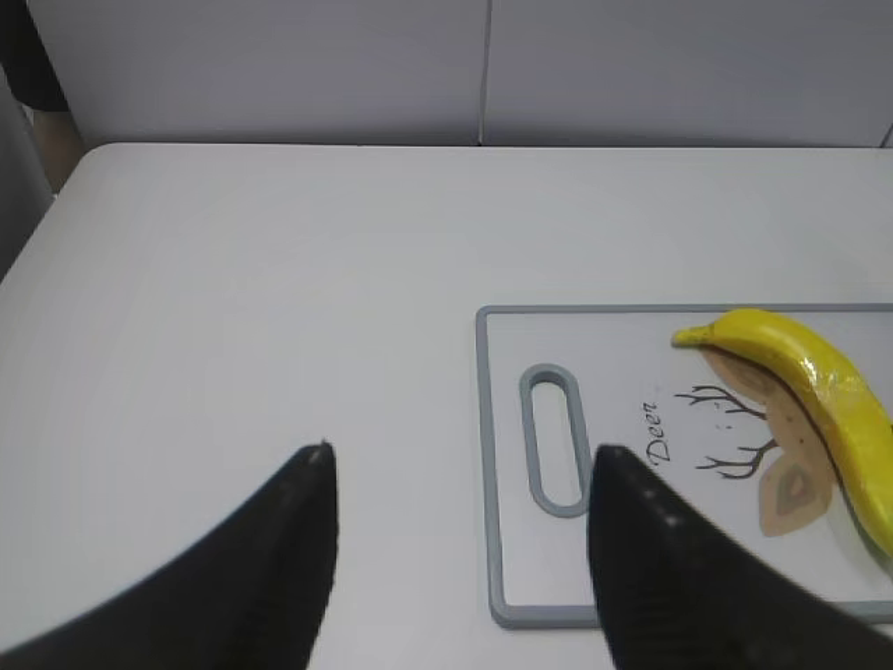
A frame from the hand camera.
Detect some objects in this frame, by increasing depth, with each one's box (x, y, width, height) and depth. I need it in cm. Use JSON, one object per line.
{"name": "yellow banana", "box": [673, 308, 220, 249], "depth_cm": 41.1}
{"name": "white cutting board", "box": [477, 307, 416, 313], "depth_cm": 47.4}

